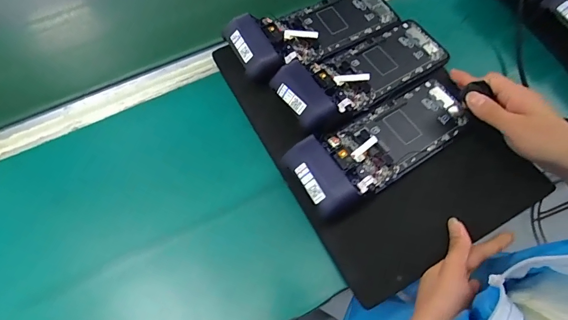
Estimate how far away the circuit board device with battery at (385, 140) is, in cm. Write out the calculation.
Endpoints: (303, 193), (459, 101)
Real size ≈ 19.5 cm
Apparent size = √((459 - 303)² + (193 - 101)²) = 181 px
Focal length ≈ 370 px
Depth = focal length · real size / apparent size = 370 · 19.5 / 181 = 39.9 cm
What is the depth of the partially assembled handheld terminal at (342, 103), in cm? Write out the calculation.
Endpoints: (289, 107), (426, 31)
Real size ≈ 18.3 cm
Apparent size = √((426 - 289)² + (107 - 31)²) = 157 px
Depth = focal length · real size / apparent size = 370 · 18.3 / 157 = 43.1 cm
